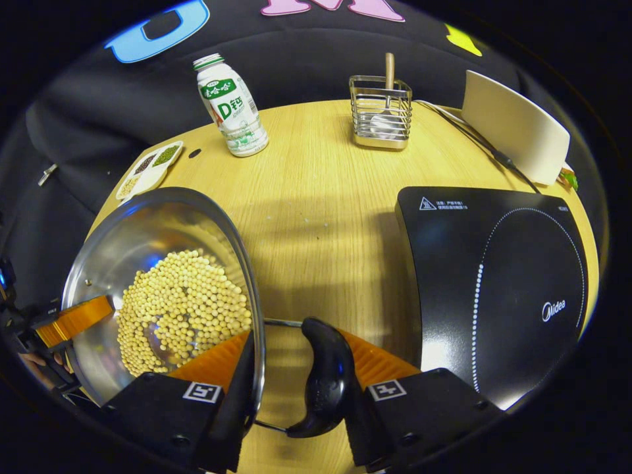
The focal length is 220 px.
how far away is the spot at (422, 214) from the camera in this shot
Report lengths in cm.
14.1 centimeters.
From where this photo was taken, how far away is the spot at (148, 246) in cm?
18.2 centimeters.
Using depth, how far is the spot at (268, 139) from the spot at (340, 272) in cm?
26.4 centimeters.
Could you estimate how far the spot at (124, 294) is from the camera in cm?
16.8 centimeters.
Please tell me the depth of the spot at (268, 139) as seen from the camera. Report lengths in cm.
30.4 centimeters.
